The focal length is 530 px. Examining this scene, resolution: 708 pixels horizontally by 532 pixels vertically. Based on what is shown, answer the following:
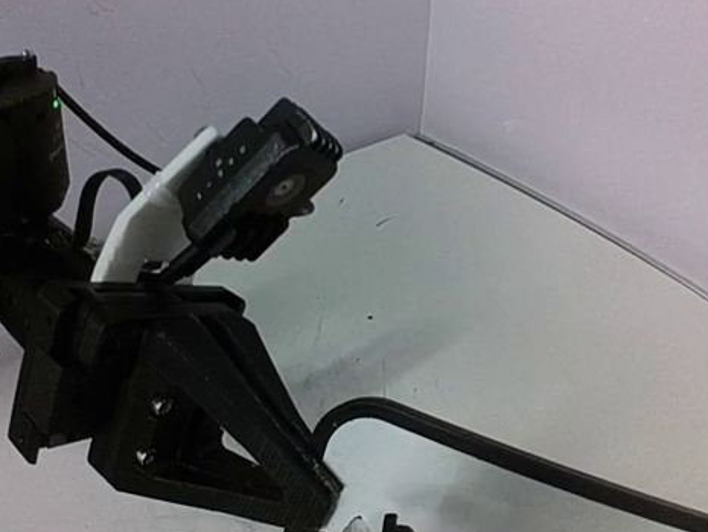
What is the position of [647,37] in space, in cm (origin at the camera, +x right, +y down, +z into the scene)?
(31.9, -25.2, 47.6)

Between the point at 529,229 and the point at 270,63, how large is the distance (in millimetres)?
355

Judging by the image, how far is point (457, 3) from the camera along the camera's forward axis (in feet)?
2.147

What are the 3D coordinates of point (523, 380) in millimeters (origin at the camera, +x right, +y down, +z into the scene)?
(137, 92, 405)

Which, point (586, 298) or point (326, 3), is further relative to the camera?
point (326, 3)

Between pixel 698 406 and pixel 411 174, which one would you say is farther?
pixel 411 174

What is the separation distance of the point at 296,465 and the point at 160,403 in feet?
0.156

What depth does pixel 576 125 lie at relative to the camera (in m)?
0.593

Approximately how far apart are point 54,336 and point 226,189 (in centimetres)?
7.0

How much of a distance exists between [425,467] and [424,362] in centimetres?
9.9

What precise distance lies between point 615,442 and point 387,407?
0.965 ft

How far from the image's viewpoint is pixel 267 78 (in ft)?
1.922

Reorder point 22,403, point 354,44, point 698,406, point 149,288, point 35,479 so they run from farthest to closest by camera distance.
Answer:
point 354,44
point 698,406
point 35,479
point 149,288
point 22,403

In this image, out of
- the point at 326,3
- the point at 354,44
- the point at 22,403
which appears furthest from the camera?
the point at 354,44

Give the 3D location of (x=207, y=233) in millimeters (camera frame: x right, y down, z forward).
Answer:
(-47, -10, 164)

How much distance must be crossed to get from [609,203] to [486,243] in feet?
0.611

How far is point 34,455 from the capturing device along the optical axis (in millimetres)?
148

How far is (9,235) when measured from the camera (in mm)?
182

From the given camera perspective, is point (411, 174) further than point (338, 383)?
Yes

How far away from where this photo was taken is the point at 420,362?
1.377 feet

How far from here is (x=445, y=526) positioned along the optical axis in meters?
0.306

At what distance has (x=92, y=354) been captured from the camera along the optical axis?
0.143 metres

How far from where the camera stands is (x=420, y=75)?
2.469ft
